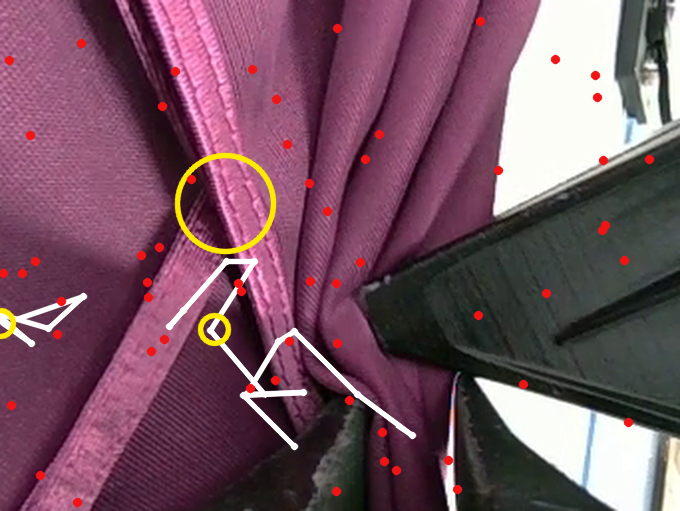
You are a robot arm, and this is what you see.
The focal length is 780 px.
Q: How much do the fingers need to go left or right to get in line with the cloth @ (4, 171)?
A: 4.0 cm left
